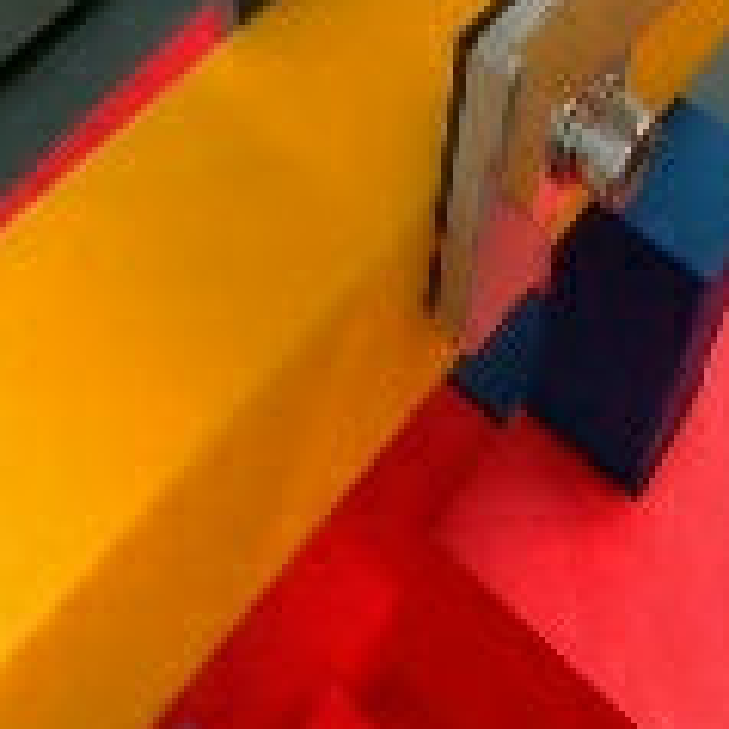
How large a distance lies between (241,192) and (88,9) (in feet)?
0.94

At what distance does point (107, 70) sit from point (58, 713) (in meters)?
0.29

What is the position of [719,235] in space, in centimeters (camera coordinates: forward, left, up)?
(17.7, -6.4, 1.7)

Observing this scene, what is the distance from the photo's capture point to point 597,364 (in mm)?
202

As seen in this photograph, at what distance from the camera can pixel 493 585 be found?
206 mm

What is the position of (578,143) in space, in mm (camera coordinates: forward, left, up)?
(109, -24, 18)

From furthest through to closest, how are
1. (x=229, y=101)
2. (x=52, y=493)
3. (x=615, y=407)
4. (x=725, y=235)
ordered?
(x=615, y=407), (x=725, y=235), (x=229, y=101), (x=52, y=493)

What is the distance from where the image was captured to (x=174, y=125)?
128mm

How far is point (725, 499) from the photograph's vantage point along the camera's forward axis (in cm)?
21.7

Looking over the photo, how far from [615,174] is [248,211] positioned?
4.5cm

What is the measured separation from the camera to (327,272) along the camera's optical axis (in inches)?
4.61

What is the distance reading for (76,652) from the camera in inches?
4.04

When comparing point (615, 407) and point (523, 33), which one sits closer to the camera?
point (523, 33)

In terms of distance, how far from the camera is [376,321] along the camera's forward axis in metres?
0.12

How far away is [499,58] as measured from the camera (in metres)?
0.11

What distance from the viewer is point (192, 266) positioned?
0.383ft

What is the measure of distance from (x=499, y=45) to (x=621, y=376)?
0.10 metres

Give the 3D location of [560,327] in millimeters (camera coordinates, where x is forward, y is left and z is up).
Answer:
(204, -41, 6)

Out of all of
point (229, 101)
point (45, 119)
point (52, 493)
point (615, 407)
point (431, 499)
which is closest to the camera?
point (52, 493)

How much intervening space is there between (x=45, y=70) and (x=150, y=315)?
0.911 ft

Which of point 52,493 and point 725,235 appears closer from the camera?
point 52,493

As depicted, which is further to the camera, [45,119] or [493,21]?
[45,119]

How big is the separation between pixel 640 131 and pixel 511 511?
0.382 feet
